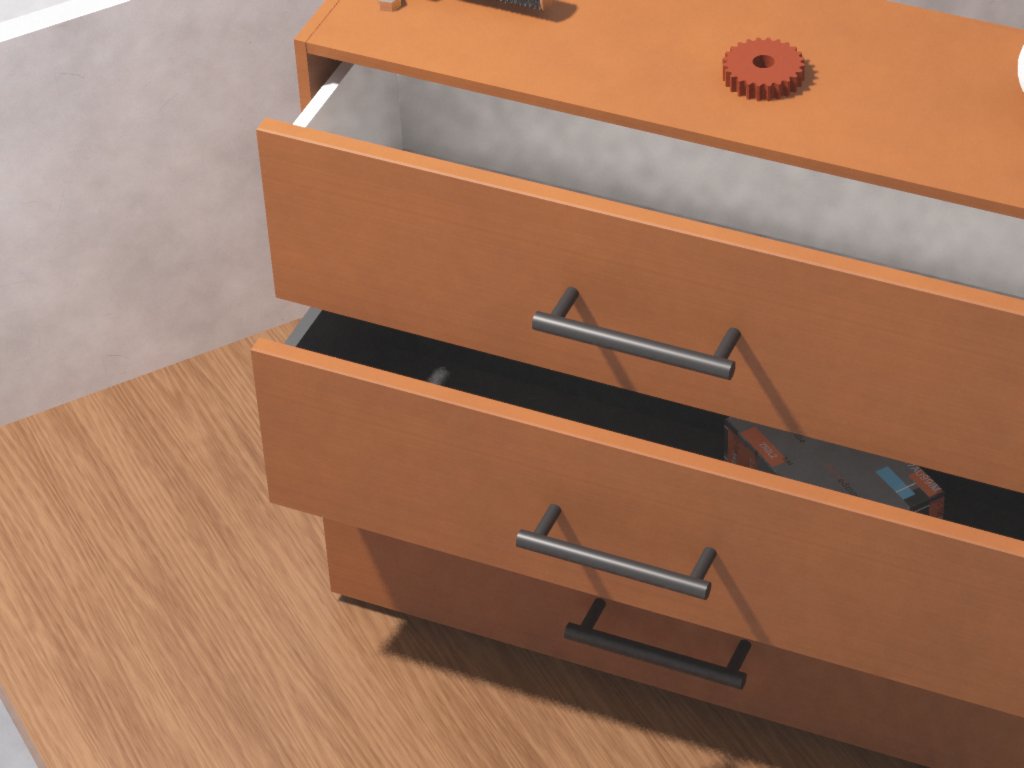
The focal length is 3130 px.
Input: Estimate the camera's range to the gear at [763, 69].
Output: approximately 178 cm
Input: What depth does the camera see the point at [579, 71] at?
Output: approximately 181 cm
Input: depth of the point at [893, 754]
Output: approximately 196 cm
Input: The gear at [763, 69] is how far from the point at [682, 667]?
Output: approximately 39 cm
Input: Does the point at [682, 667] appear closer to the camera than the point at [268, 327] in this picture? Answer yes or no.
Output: yes
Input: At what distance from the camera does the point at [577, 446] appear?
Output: approximately 180 cm
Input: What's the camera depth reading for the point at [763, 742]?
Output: approximately 198 cm
